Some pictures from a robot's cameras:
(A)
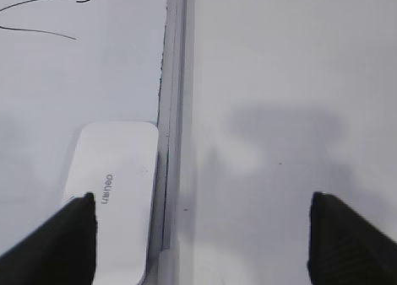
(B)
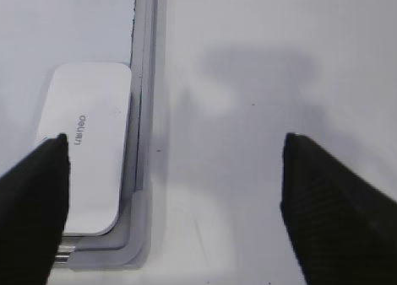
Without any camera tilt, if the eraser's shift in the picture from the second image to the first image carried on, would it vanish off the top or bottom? bottom
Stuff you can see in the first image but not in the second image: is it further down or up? up
